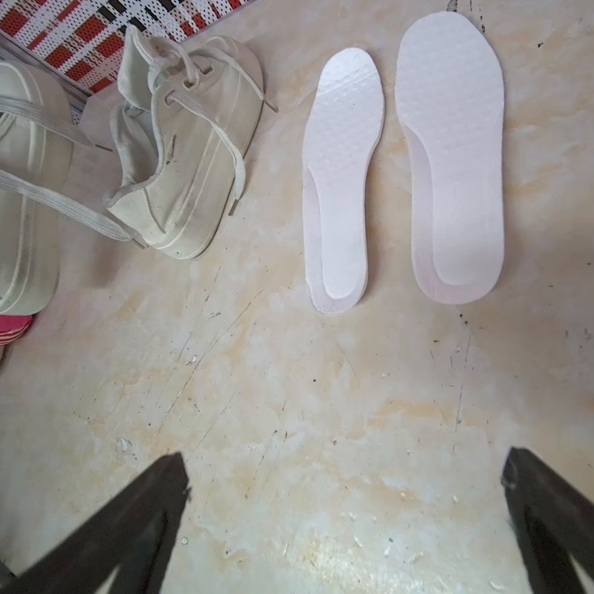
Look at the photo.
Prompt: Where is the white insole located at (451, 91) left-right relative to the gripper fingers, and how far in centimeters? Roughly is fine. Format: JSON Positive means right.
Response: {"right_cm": 9}

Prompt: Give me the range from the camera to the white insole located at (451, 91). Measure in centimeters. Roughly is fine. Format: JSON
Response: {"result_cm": 27}

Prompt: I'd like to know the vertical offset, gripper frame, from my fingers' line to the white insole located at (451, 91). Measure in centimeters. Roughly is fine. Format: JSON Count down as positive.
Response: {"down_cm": -10}

